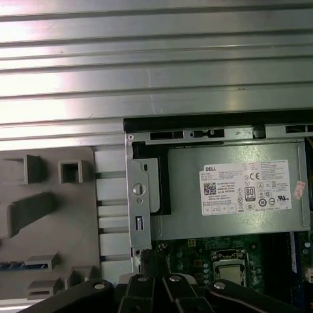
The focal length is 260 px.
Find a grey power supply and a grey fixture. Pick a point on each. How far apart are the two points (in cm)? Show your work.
Grey power supply: at (229, 189), depth ≈ 21.7 cm
Grey fixture: at (15, 216), depth ≈ 23.7 cm
Offset in the image plane ≈ 19.2 cm
Depth offset = 23.7 - 21.7 = 2.0 cm
Total distance = √(offset in the image plane² + depth offset²) = √(19.2² + 2.0²) = 19.3 cm
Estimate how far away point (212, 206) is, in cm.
21.7
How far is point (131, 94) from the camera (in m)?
0.376
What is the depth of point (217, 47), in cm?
38.0
